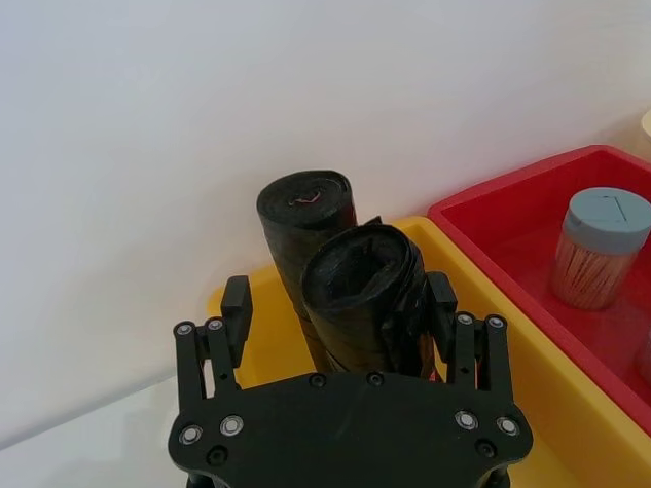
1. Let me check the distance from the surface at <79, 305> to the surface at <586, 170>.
It's about 16.7 inches.
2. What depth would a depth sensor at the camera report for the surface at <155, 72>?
Close to 8.6 inches.
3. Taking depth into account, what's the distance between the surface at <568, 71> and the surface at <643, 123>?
3.8 inches
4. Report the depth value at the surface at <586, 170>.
Depth: 14.2 inches.
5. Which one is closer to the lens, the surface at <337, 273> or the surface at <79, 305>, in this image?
The surface at <337, 273> is closer.
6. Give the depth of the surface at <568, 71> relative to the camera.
The camera is 12.9 inches from the surface at <568, 71>.
